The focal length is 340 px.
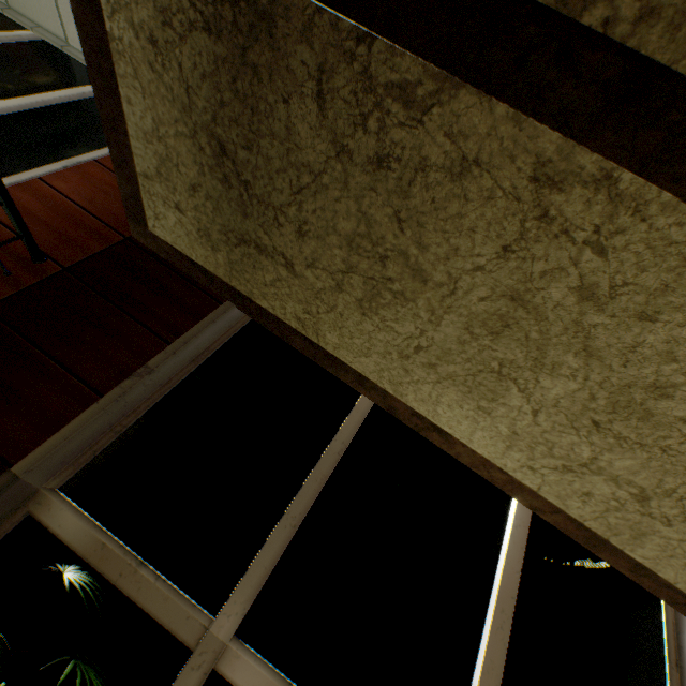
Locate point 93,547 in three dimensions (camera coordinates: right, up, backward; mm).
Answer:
(-1292, -1059, -1778)

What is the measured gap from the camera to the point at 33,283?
2.33 metres

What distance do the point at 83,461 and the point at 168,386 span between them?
62cm

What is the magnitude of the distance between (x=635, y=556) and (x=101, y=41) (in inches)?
165

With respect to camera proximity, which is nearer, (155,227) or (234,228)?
(234,228)

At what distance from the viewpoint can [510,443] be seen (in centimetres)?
206

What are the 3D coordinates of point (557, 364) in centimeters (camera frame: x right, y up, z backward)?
(98, -10, -157)

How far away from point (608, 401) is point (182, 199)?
2588mm

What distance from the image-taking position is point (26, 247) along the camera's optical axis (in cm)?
247

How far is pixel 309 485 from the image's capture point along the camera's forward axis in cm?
220

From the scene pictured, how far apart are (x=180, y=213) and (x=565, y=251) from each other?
7.27 ft

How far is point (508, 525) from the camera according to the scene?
2.44 m

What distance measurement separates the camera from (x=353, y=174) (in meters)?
1.49

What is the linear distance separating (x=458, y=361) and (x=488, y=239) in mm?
713

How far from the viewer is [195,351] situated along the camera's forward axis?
2490mm

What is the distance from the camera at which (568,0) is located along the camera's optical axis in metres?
0.85

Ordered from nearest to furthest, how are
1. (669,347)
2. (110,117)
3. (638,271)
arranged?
(638,271), (669,347), (110,117)

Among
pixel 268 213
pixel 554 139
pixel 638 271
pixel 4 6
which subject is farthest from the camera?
pixel 4 6

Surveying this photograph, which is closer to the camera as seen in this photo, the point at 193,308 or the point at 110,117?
the point at 110,117

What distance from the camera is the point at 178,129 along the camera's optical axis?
1829 mm

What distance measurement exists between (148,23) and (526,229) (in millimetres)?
1867

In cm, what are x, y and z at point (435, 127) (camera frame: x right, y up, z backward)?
(33, 77, -122)

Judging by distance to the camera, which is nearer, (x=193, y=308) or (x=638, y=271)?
(x=638, y=271)
